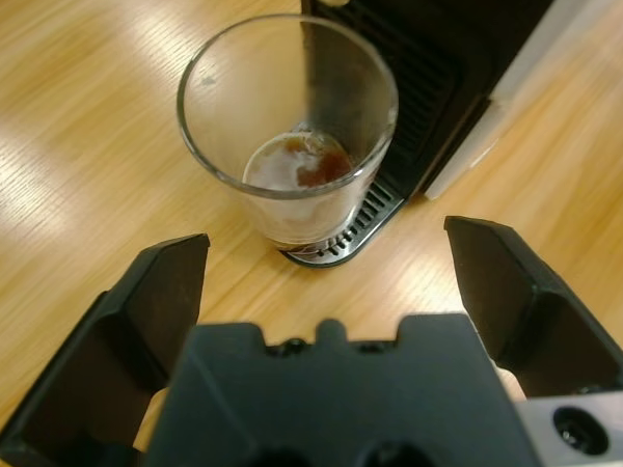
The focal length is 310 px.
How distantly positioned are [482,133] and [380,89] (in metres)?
0.055

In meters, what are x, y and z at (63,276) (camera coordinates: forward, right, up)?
(0.194, -0.154, -0.027)

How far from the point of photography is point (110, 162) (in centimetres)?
22.0

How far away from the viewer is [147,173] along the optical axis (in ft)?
0.713

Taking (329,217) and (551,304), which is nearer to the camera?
(551,304)

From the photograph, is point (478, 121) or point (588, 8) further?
point (478, 121)

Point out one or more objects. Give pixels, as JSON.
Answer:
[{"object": "coffee", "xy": [298, 165]}, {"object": "small clear glass cup", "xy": [287, 124]}, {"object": "black drip grate", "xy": [345, 236]}]

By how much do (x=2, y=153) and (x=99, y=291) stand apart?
0.430 ft

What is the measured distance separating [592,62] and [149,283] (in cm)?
36.1

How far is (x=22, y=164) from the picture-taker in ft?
0.722

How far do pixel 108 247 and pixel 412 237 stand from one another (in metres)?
0.197

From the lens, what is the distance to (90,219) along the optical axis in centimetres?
20.7

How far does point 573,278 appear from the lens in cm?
19.3

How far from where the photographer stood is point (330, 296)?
0.623 ft

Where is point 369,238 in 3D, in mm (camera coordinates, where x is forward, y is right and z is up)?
(180, 34, -3)

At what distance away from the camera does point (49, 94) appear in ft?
0.785

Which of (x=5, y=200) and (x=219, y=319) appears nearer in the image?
(x=219, y=319)

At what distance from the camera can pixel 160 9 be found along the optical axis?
266 mm
